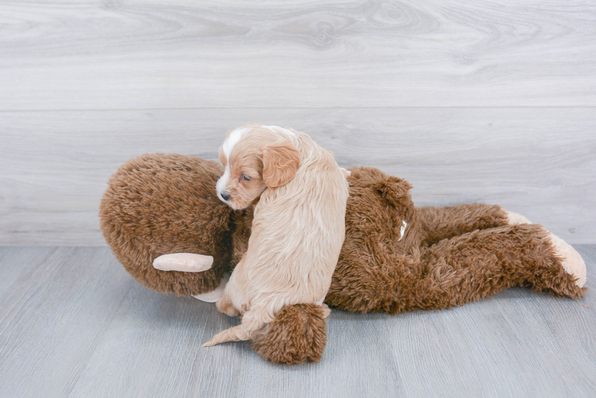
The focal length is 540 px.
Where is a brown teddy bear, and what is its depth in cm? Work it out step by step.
Position in the image: (366, 263)
Endpoints: (103, 226), (585, 274)
Size in pixels = √((585 − 103)² + (274 − 226)²) = 484 px
True size ≈ 64.0 cm
Distance = focal length × true size / size in pixels = 540 × 64.0 / 484 = 71.4 cm
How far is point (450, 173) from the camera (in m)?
0.871
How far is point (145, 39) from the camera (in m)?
0.799
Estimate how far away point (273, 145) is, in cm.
62.4
